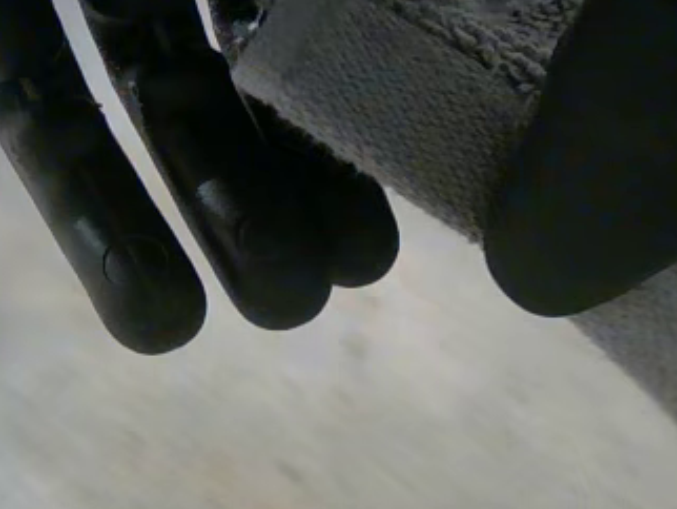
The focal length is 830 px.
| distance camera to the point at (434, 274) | 62.4 centimetres |
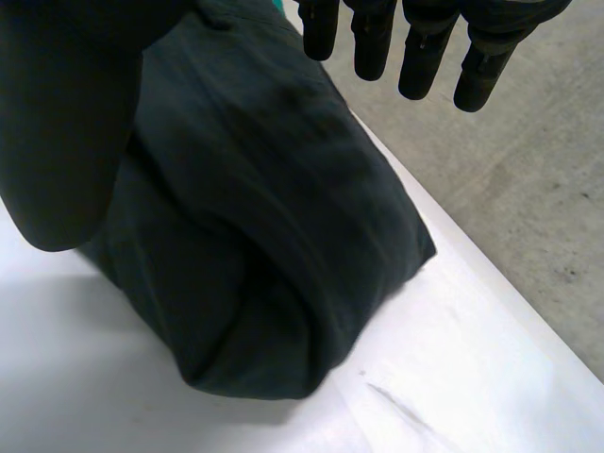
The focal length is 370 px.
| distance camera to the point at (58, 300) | 12.4 centimetres |
